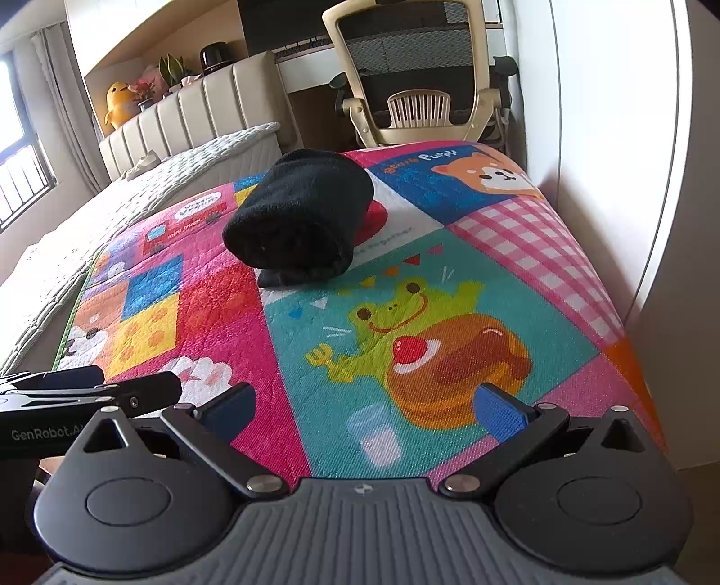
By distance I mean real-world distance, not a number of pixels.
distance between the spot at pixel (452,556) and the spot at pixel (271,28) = 1.92 m
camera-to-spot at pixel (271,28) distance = 1.21 m
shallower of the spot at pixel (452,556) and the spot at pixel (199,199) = The spot at pixel (452,556)
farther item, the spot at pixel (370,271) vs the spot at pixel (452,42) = The spot at pixel (452,42)
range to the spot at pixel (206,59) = 1.42 m
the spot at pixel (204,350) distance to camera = 0.26 m
